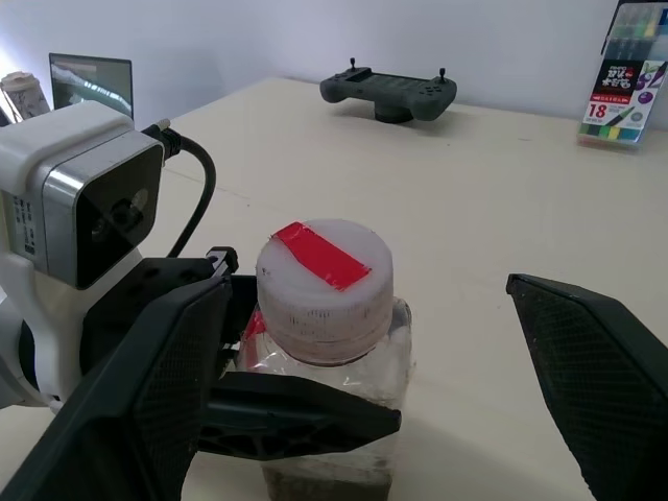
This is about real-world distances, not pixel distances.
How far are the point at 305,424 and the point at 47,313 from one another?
89 mm

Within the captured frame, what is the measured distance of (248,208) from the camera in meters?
0.465

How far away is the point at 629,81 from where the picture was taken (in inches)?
18.94

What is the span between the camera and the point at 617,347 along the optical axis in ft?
0.215

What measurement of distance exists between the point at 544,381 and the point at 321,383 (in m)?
0.052

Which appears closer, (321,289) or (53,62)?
(321,289)

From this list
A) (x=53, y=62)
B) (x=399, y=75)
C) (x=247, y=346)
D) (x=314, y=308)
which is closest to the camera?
(x=314, y=308)

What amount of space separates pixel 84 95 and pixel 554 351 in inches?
45.78

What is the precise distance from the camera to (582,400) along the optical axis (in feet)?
0.240

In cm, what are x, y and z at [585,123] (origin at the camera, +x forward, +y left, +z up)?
(51.0, -32.1, 15.8)

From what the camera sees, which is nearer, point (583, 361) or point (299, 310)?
point (583, 361)

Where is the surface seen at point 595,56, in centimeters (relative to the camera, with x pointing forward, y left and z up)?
(54.8, -35.9, 26.0)

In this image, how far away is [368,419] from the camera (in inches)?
4.18

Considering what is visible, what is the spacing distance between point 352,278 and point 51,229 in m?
0.085

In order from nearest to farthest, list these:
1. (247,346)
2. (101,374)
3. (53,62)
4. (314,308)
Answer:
(101,374) → (314,308) → (247,346) → (53,62)

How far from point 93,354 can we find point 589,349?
14.4 cm

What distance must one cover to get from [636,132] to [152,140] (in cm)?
55.8

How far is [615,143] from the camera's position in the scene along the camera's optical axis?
1.707 ft

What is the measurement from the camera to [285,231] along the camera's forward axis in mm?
120

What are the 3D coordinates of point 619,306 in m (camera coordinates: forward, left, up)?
(0.075, -0.053, -0.010)

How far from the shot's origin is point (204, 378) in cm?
8.0

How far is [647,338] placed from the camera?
0.066 m

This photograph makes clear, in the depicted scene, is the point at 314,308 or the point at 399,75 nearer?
the point at 314,308
